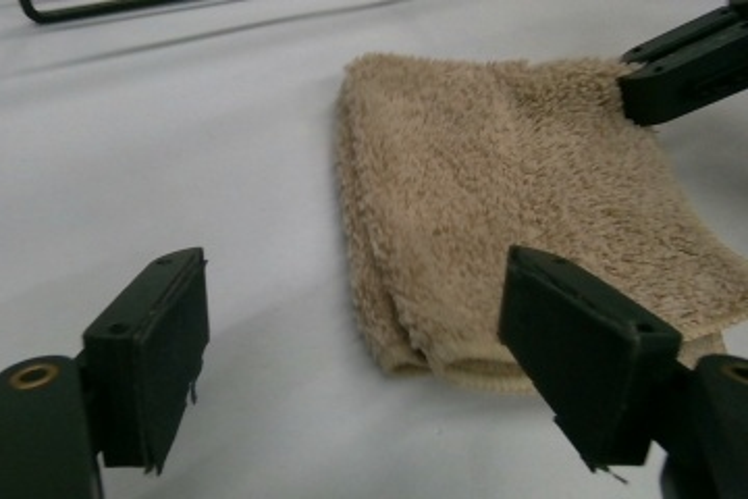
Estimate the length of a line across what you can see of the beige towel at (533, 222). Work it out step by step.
Real span ≈ 12.6 cm
Edge pixels: (345, 222), (699, 222)
Span in pixels = 699 − 345 = 354 px
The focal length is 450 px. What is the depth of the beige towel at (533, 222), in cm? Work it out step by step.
Distance from the camera = focal length × real span ÷ span in pixels = 450 × 12.6 ÷ 354 = 16.0 cm
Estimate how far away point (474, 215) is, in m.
0.156
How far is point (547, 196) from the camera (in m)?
0.164
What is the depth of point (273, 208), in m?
0.157
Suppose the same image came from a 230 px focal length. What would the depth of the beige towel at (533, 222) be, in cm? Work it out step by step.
Distance from the camera = focal length × real span ÷ span in pixels = 230 × 12.6 ÷ 354 = 8.2 cm
